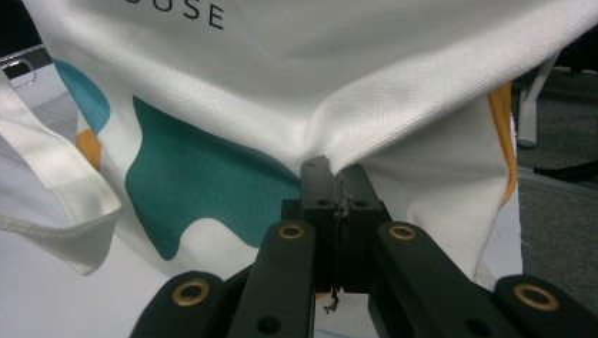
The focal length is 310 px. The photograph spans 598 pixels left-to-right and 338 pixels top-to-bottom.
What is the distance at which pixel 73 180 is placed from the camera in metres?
0.179

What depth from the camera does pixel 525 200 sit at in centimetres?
109.6

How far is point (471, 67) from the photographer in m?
0.090

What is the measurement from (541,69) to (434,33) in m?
1.715

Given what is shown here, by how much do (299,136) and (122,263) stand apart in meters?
0.220

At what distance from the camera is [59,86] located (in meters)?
0.522

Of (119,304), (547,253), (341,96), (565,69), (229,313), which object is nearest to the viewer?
(229,313)

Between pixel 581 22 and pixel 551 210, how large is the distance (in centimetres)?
127.2

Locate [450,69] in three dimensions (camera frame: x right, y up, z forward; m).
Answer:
(0.046, 0.030, 0.094)

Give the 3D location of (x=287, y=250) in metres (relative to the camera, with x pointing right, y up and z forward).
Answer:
(-0.002, -0.017, 0.066)

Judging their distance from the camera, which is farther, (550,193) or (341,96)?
(550,193)

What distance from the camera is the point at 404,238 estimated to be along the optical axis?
0.069m

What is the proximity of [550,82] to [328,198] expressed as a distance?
7.133 feet

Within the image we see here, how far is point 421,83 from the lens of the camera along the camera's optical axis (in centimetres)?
9.7

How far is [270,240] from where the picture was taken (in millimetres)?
69

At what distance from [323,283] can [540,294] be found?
0.046 metres

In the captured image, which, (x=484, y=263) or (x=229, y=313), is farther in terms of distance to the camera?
(x=484, y=263)

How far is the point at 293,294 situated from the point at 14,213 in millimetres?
392

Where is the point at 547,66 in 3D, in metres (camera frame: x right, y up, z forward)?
(1.103, 0.457, 1.374)

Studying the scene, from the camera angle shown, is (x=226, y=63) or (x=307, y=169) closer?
(x=307, y=169)

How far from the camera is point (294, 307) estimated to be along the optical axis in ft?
0.168

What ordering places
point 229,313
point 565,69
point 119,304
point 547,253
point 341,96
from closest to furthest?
point 229,313
point 341,96
point 119,304
point 547,253
point 565,69

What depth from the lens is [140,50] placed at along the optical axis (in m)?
0.129
